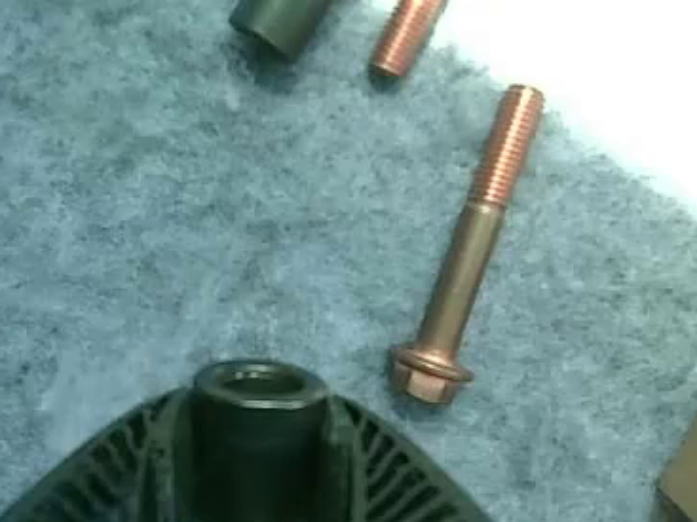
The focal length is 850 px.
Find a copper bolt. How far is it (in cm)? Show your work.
Location: (426, 371)
Opposite edges: (418, 397), (542, 111)
Apparent size = sqrt((542 - 418)^2 + (397 - 111)^2) = 312 px
Real size ≈ 7.0 cm
Distance from the camera = focal length * real size / apparent size = 850 * 7.0 / 312 = 19.1 cm
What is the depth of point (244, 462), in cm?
11.7
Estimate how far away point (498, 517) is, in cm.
20.8
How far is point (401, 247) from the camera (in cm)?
20.0
